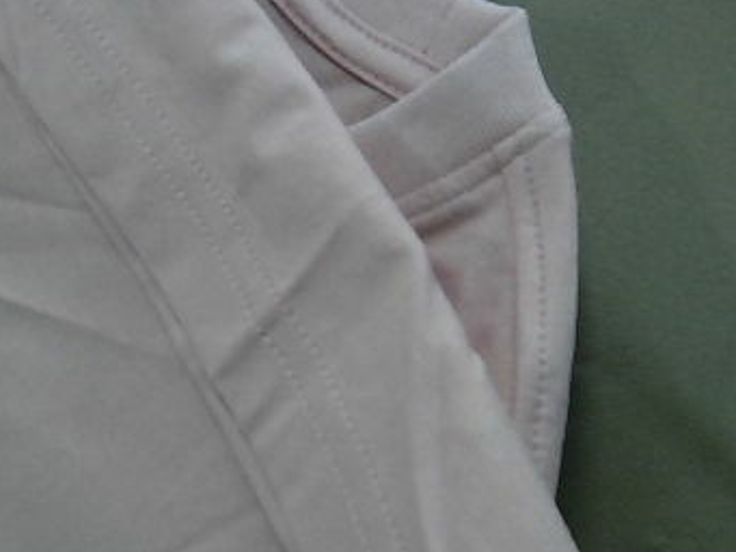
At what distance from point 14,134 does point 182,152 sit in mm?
34

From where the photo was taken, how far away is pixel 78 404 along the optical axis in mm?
187

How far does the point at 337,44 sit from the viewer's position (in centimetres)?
18.8

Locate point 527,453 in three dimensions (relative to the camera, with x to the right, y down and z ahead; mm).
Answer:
(27, 30, 167)

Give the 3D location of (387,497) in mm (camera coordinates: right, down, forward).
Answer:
(3, 37, 167)

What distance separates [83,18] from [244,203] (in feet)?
0.16

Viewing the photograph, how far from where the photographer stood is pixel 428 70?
0.608 feet

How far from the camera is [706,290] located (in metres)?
0.18

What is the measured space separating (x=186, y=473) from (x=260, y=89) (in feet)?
0.24

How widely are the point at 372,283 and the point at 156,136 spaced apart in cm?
5.0

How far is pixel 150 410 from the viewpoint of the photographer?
7.31 inches

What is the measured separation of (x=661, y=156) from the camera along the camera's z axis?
184mm

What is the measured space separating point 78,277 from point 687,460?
0.12 m

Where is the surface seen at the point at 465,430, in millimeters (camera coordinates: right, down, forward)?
(16, 26, 166)

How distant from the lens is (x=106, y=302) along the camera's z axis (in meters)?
0.19

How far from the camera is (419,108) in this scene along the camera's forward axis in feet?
0.60

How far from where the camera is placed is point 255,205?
181mm
